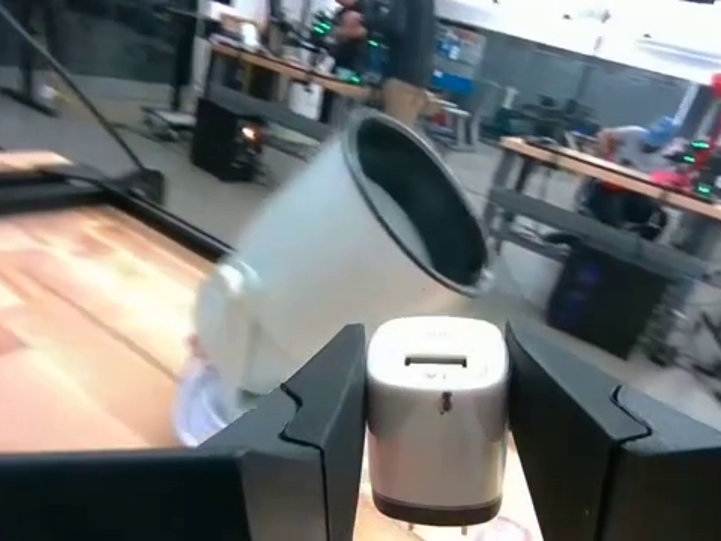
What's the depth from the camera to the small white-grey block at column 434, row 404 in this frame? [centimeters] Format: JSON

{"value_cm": 8.6}

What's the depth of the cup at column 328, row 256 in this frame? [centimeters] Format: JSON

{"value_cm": 22.0}

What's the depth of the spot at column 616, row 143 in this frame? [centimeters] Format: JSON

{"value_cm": 291.8}

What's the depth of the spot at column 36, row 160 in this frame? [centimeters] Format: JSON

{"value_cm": 58.7}

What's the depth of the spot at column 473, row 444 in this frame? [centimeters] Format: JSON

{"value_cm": 8.8}

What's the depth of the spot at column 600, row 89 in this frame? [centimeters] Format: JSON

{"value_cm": 377.7}

